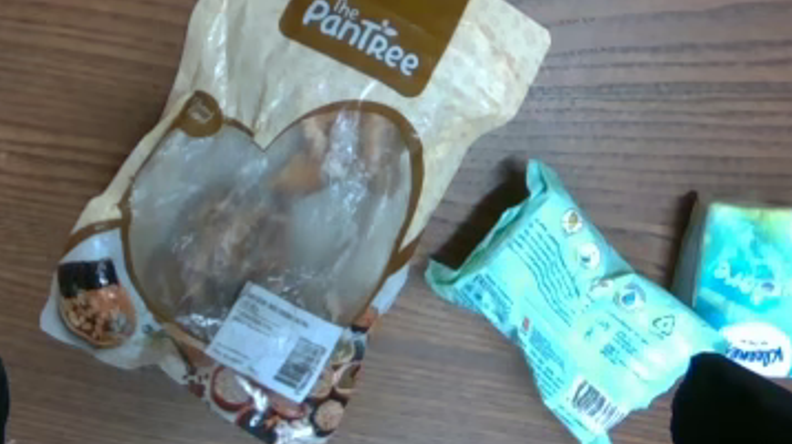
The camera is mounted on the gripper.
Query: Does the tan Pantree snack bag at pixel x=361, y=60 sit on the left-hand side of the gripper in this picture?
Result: No
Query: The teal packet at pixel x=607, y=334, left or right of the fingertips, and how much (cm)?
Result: right: 12.0
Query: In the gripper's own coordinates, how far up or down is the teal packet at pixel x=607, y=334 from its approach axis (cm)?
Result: down: 14.4
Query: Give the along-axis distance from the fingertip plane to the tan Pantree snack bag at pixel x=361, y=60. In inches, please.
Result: 8.5
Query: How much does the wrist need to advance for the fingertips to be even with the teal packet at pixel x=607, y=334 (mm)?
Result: 169
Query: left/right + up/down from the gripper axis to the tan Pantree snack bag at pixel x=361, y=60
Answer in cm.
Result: right: 1.3, then down: 3.6
